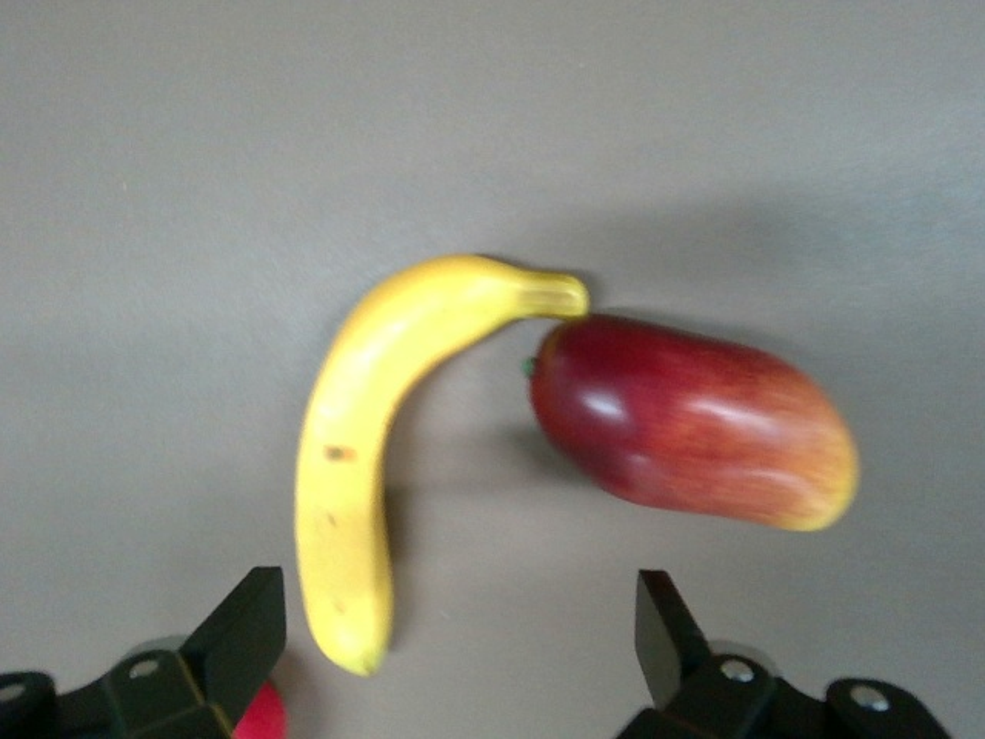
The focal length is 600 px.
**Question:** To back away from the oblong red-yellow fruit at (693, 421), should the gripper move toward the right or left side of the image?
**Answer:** left

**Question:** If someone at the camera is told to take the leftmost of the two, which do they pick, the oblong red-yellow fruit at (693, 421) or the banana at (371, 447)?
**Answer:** the banana

